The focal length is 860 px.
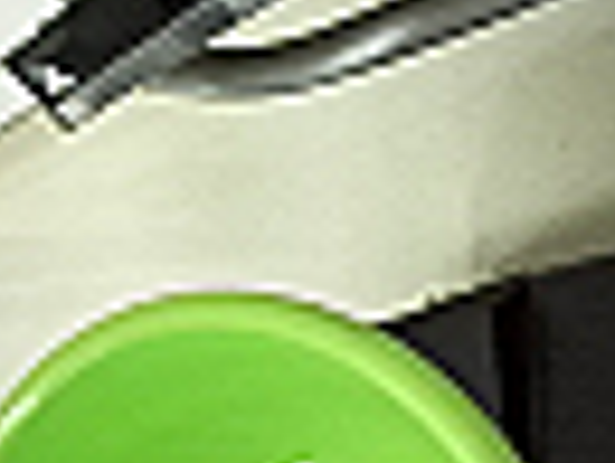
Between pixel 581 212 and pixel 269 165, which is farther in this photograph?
pixel 269 165

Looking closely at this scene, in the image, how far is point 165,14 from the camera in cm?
38.5

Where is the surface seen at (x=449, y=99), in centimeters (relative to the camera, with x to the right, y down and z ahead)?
(17.7, -16.4, 106.1)

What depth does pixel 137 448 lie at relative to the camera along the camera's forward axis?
0.17 m

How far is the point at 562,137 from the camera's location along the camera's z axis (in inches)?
36.73

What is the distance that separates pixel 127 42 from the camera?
0.41 m

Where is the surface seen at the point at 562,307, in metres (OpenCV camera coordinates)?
(0.212, 0.063, 0.689)

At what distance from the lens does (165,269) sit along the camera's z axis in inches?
62.62

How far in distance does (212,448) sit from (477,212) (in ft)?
2.92

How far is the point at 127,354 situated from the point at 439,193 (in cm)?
94.4

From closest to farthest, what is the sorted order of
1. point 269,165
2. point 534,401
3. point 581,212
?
point 534,401
point 581,212
point 269,165

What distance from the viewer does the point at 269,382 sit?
15.7 centimetres

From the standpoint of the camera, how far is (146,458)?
0.17m

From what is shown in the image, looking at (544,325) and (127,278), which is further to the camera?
(127,278)

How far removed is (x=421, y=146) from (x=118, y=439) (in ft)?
3.15

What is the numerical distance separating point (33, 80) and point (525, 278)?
446 mm

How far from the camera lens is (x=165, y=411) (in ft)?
0.54

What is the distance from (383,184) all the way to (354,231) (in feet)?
0.28

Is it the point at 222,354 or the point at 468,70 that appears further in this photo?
the point at 468,70

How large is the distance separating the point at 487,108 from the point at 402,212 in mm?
190

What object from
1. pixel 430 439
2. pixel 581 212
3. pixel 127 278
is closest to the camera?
pixel 430 439

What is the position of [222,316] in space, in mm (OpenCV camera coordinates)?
(-14, 14, 145)

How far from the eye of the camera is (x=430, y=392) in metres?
0.14
